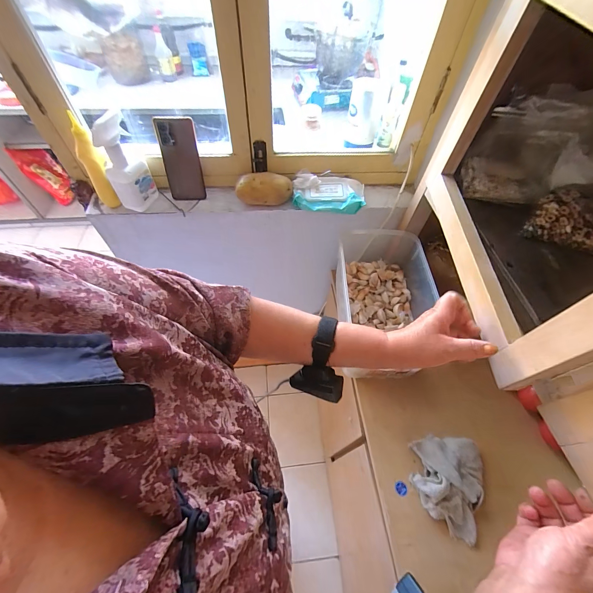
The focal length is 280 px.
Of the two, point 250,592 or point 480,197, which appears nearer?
point 250,592

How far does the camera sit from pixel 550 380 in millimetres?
348

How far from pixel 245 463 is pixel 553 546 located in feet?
0.944

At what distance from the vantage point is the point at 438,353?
12.84 inches

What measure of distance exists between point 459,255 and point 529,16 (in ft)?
0.984

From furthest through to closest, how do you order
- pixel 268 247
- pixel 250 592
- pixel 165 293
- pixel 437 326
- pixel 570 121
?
pixel 268 247, pixel 570 121, pixel 437 326, pixel 165 293, pixel 250 592

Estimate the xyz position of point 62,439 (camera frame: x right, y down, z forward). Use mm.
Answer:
(-112, 69, 136)

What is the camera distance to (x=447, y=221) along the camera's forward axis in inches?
19.58

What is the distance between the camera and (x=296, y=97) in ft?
4.523

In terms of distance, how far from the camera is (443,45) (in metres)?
0.508

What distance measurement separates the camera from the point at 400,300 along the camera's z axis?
2.301 ft

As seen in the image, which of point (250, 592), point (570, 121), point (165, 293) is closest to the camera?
point (250, 592)

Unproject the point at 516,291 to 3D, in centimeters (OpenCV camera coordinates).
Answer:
(34.0, -0.8, 44.0)

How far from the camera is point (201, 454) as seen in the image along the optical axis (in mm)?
213

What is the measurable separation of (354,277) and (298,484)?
0.963 m

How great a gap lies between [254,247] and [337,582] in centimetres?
117.1

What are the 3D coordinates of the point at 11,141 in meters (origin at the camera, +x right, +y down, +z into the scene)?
(-1.630, -0.886, 1.623)

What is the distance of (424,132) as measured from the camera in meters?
0.636

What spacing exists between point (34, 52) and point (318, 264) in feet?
2.162

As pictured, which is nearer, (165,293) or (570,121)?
(165,293)

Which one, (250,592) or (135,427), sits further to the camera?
(250,592)

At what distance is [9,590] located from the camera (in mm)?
112

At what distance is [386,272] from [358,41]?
133.3cm
